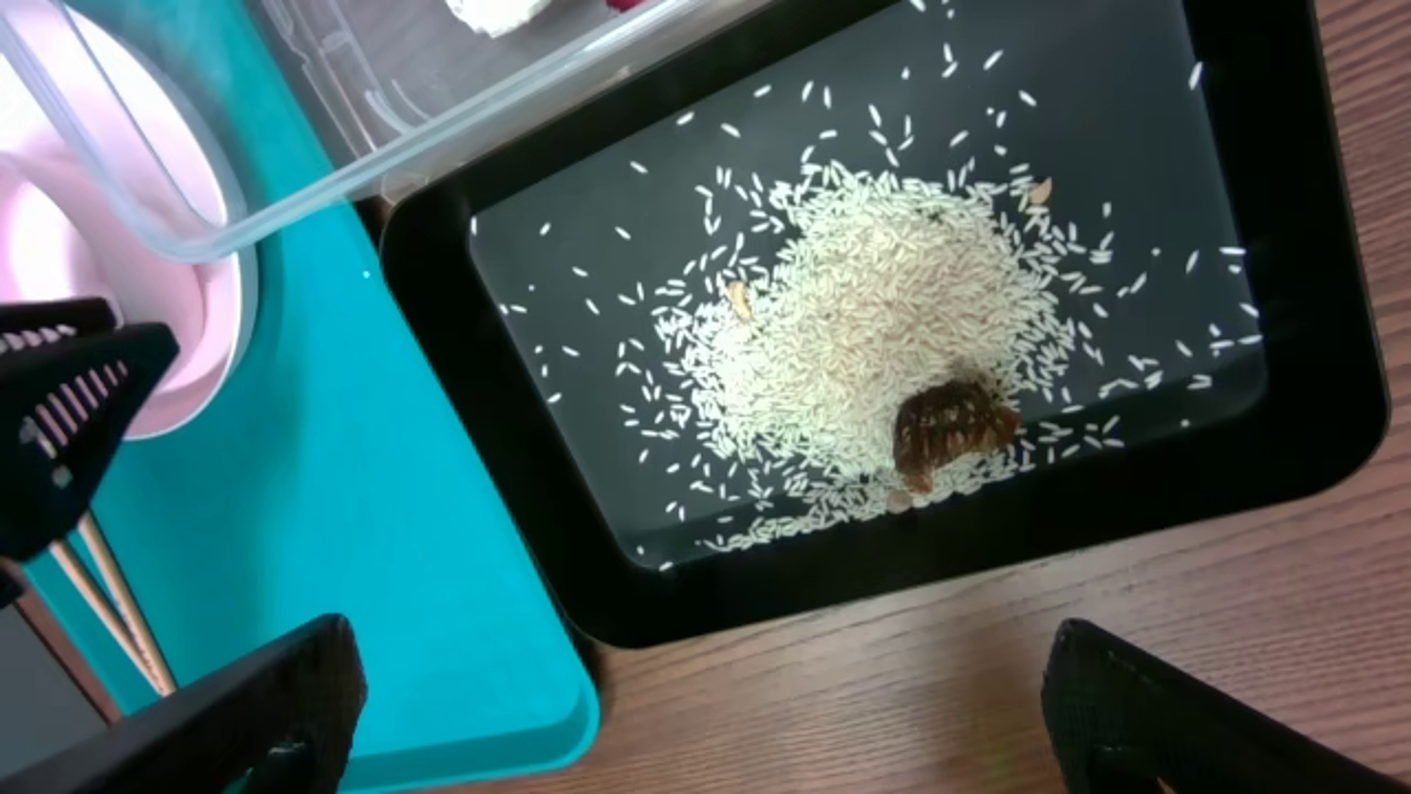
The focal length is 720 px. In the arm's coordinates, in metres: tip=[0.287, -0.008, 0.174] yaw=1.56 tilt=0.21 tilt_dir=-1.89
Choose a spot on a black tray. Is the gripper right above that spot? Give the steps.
Black tray: pixel (1286, 431)
Where the gripper would land: (800, 319)
Error right in the image: about 0.155 m
Error up in the image: about -0.024 m
Image right, in the arm's axes = (cos(yaw), sin(yaw)) = (cos(1.56), sin(1.56)) = (0.011, 1.000)
Image up, in the arm's axes = (-sin(yaw), cos(yaw)) = (-1.000, 0.011)
Move = error right * image right + error up * image up = 0.155 * (0.011, 1.000) + (-0.024) * (-1.000, 0.011) = (0.026, 0.155) m
Goal = tip + move = (0.287, -0.008) + (0.026, 0.155) = (0.313, 0.147) m
Length of the move = sqrt(0.026^2 + 0.155^2) = 0.157 m
Lined up (within 0.02 m)? 0.157 >= 0.02, so no
